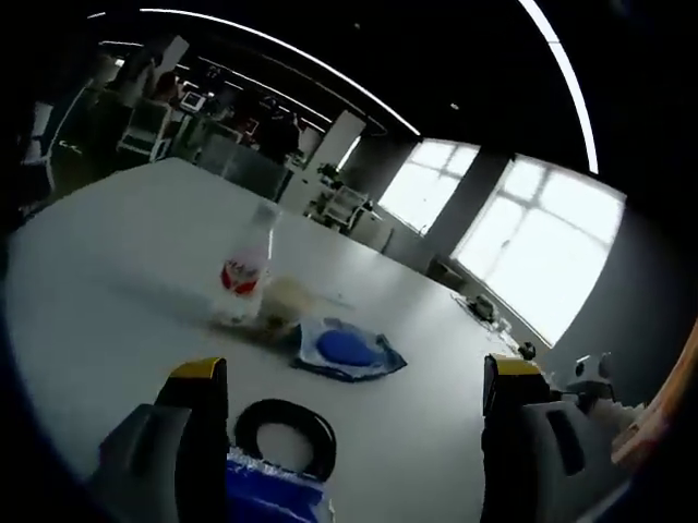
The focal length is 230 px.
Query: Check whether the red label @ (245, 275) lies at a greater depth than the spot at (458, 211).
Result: No
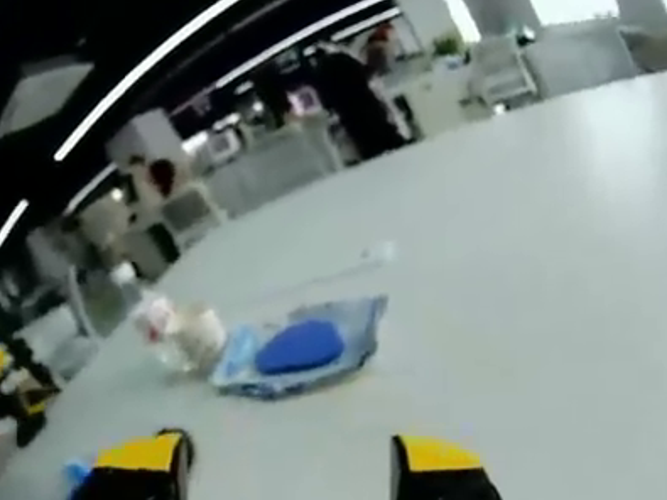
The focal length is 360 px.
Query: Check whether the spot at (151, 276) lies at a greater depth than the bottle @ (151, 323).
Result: Yes
